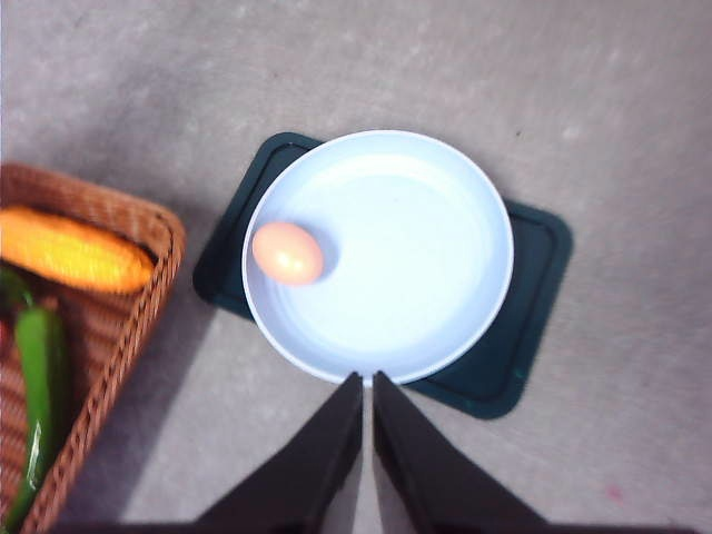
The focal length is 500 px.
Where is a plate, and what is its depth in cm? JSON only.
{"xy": [406, 217], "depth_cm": 39.4}
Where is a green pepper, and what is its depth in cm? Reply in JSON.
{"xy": [40, 344], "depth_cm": 36.0}
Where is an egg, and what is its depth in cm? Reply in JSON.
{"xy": [287, 255], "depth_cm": 36.1}
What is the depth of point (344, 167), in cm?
40.6
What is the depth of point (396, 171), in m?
0.403
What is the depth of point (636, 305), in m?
0.364
